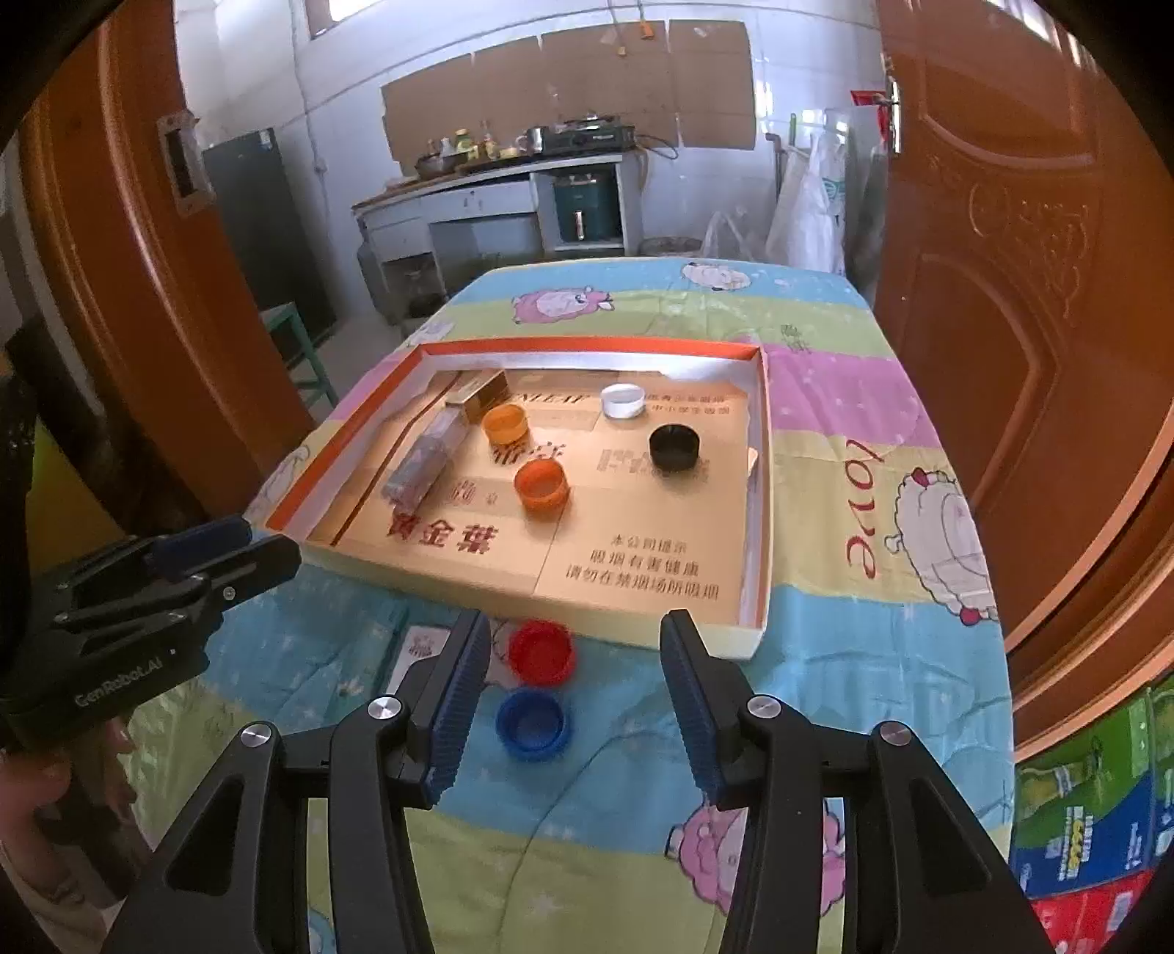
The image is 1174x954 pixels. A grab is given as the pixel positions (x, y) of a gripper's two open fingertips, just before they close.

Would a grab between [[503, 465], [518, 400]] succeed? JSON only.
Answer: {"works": true}

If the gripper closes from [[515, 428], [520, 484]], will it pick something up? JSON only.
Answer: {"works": false, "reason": "finger_hits_object"}

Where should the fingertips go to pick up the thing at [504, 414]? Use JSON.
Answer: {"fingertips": [[473, 442], [542, 418]]}

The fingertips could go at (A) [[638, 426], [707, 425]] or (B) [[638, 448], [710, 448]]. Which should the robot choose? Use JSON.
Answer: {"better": "B", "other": "misses"}

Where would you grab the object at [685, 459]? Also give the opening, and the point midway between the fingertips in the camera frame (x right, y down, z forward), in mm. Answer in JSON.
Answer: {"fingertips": [[633, 452], [715, 453]], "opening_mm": 51, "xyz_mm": [58, -30, 273]}

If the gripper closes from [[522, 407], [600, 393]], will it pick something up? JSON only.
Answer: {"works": false, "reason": "misses"}

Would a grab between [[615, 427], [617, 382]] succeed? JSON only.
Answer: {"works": true}

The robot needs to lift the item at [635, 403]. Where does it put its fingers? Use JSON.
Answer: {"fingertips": [[588, 406], [659, 399]]}

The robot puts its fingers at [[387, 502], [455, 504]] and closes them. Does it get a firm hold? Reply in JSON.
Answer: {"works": false, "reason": "off_balance"}

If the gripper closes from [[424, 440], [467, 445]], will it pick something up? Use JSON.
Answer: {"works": true}

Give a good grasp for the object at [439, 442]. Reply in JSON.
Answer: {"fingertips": [[405, 448], [471, 462]]}

